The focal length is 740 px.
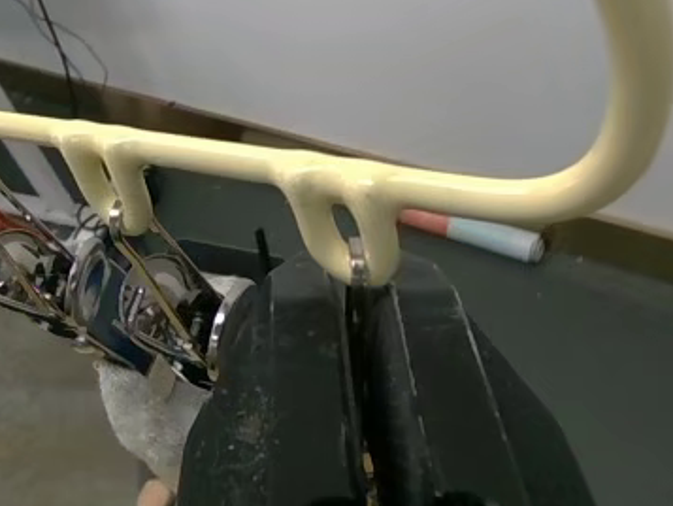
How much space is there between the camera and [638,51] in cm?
6.5

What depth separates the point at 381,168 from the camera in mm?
79

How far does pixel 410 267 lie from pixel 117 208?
0.138ft

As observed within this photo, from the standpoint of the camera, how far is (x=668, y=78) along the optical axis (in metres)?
0.066

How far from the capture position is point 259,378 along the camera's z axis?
0.228ft

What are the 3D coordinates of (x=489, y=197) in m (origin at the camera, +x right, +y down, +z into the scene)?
(0.015, -0.006, 0.075)

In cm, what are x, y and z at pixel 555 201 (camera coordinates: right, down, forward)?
(2.1, -0.5, 7.3)

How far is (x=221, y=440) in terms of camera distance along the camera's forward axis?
6.4 centimetres

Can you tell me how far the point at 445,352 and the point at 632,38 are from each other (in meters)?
0.033

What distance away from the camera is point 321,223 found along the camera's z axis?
0.083m

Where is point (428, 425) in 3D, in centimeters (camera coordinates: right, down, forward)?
(0.8, 1.5, 6.5)

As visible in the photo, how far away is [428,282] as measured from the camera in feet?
0.279

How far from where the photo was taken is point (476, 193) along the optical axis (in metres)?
0.075

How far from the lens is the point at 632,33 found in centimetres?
6.5
